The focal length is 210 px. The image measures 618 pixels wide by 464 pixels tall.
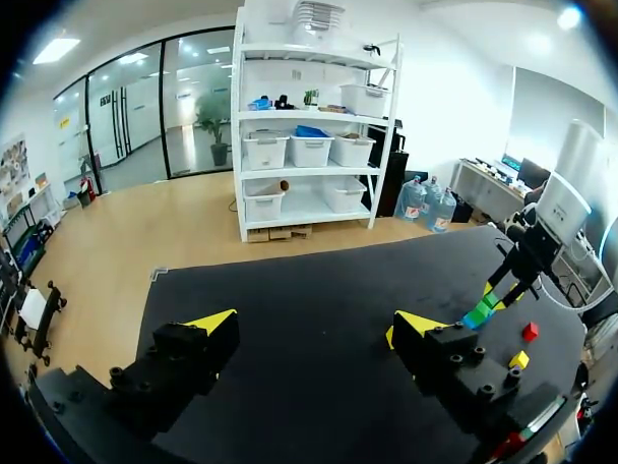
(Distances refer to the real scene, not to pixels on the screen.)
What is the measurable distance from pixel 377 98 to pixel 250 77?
39.29 inches

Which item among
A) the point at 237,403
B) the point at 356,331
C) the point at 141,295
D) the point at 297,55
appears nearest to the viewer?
the point at 237,403

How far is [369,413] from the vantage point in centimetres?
20.0

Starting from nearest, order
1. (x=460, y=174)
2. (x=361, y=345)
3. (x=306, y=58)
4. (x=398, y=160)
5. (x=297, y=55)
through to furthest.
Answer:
(x=361, y=345), (x=297, y=55), (x=306, y=58), (x=398, y=160), (x=460, y=174)

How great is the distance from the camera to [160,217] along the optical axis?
1857 millimetres

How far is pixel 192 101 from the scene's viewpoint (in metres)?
2.16

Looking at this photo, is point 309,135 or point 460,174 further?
point 460,174

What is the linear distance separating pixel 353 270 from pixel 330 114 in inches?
48.48

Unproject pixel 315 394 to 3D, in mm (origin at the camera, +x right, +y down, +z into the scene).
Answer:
(7, 217, 227)

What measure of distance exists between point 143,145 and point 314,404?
11.502 feet

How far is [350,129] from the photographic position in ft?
5.87

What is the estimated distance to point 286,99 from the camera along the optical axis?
135.5 cm

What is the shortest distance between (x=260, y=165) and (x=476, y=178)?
3.09 m

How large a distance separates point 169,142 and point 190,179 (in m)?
0.66

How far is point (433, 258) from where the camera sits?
1.572ft

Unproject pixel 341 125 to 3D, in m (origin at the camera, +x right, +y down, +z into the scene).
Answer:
(0.281, -0.954, 1.740)

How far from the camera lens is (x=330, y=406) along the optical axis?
21.1cm

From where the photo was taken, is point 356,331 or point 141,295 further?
point 141,295

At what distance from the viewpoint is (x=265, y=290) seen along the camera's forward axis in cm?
37.6

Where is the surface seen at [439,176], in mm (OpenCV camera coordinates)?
(1718, -741, 2385)

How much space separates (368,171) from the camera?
5.217ft

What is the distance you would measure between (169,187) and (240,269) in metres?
2.79

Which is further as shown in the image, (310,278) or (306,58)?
(306,58)
